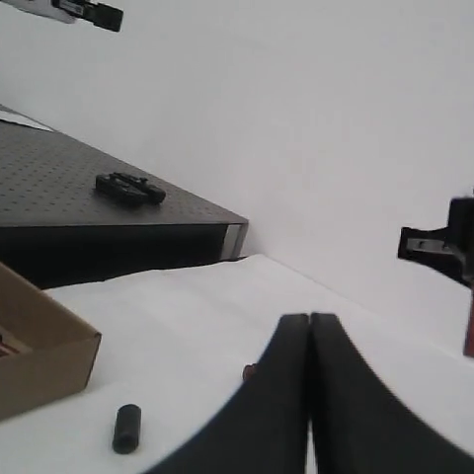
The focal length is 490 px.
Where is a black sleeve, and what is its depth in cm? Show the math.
Position in the image: (127, 429)
Opposite edges: (115, 427), (140, 431)
Apparent size = √((140 − 115)² + (431 − 427)²) = 25 px
Physical size ≈ 1.8 cm
Depth = focal length × physical size ÷ apparent size = 490 × 1.8 ÷ 25 = 35.3 cm
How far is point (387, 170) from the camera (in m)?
0.83
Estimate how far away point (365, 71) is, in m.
0.84
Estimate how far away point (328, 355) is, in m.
0.09
